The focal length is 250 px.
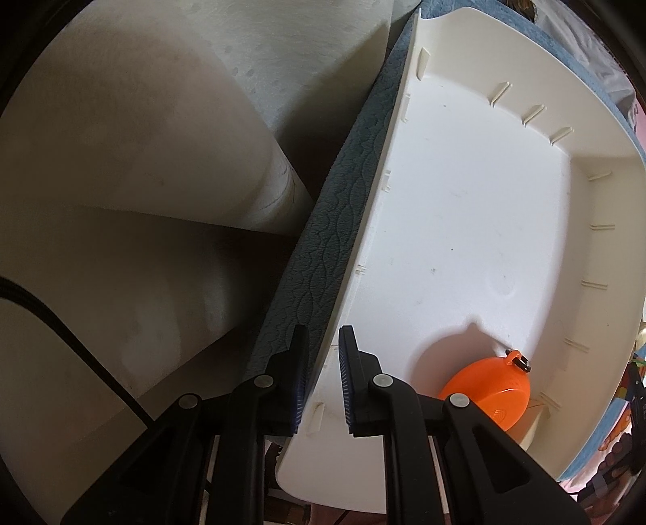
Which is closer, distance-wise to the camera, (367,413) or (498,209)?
(367,413)

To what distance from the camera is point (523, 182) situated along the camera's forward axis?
15.2cm

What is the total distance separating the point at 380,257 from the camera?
15.6cm

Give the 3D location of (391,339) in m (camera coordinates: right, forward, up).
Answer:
(0.047, 0.155, -0.045)

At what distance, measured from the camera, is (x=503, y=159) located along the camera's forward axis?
0.508ft

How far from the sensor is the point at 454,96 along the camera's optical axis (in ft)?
0.500

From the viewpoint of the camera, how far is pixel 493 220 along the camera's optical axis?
0.158 meters

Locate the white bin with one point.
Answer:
(363,259)

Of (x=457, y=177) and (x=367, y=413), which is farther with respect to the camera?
(x=457, y=177)

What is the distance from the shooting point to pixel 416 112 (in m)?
0.157

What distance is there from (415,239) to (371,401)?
0.376 ft

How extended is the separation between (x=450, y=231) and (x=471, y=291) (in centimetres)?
4.6

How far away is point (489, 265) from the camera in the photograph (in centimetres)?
15.8

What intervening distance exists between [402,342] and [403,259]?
0.056 meters

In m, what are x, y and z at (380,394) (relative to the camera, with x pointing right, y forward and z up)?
(0.020, 0.074, -0.041)

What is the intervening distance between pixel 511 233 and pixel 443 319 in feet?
0.313

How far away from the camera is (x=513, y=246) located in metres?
0.156

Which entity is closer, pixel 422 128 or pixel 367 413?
pixel 367 413
